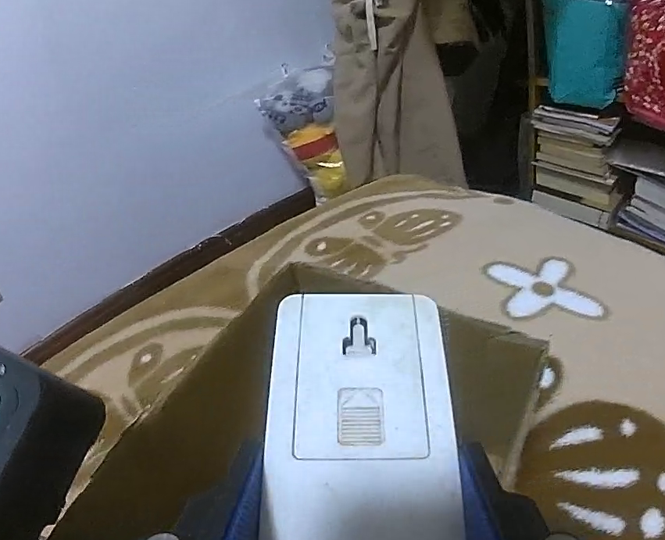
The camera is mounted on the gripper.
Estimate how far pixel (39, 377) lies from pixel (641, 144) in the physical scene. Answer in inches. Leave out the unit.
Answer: 45
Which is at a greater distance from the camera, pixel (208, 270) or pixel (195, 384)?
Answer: pixel (208, 270)
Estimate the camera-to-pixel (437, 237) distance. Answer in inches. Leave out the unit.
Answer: 19
